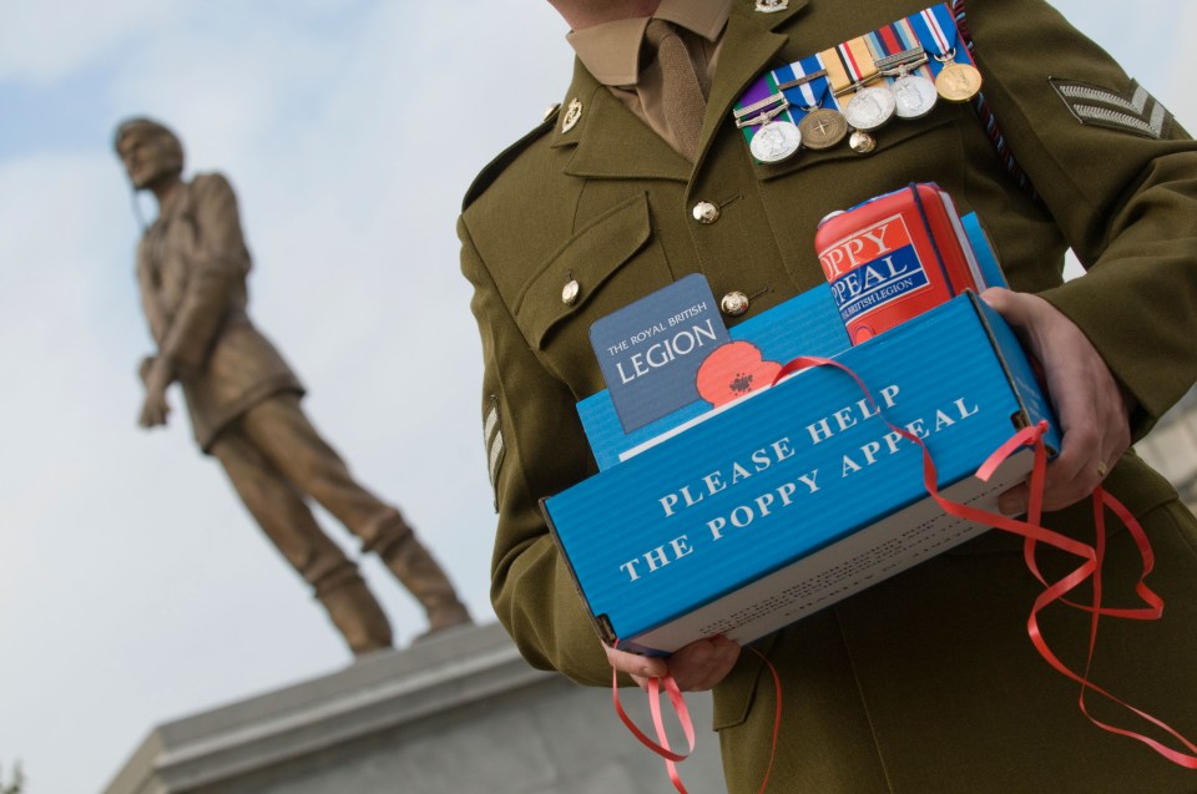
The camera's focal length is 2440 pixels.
the row of medals len	0.16 m
the red collection tin width (real)	0.09 m
the blue leaflet card distance from viewpoint	1.58 m
